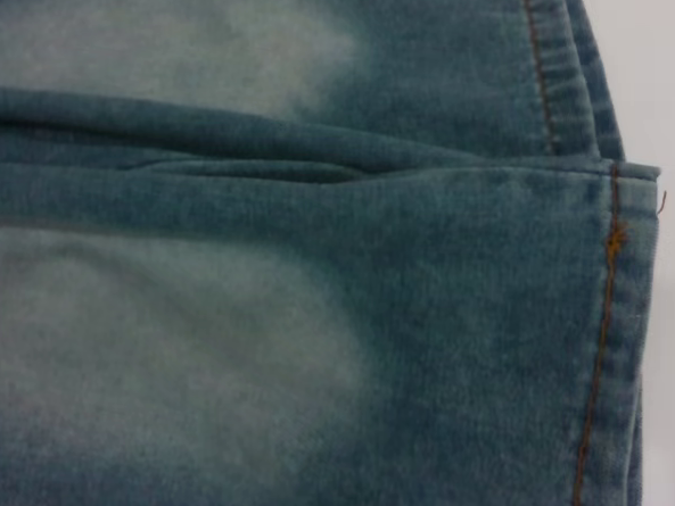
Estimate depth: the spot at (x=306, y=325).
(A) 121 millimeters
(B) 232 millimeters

B

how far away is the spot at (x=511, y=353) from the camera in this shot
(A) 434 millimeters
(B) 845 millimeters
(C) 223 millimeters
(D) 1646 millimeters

C

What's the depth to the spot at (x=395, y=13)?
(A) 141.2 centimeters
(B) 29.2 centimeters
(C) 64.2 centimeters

B

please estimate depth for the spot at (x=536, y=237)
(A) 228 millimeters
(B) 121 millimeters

A

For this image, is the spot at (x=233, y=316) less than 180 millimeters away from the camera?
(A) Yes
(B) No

B

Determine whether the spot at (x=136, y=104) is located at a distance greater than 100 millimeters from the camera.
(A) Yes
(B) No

A

